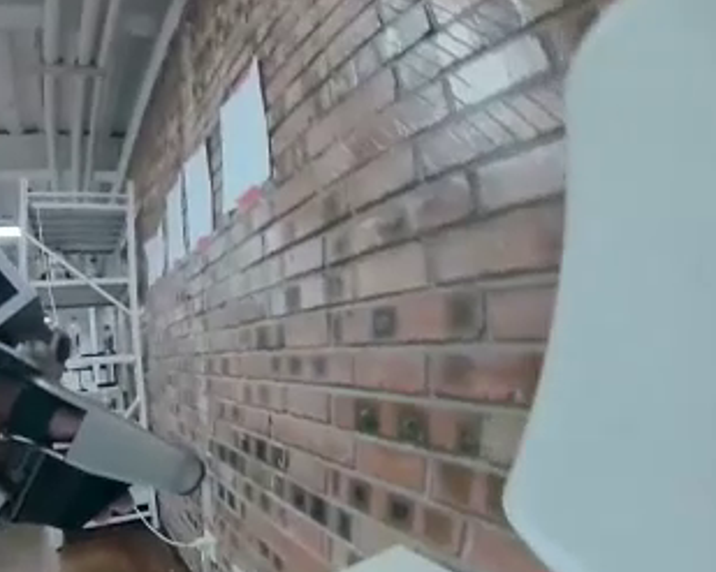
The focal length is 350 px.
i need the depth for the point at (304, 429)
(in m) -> 0.556 meters
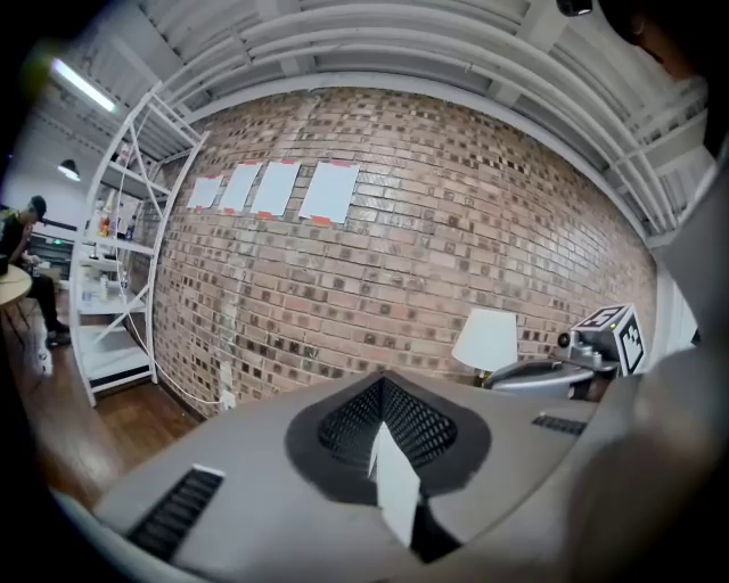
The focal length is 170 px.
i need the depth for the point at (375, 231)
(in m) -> 0.675 meters
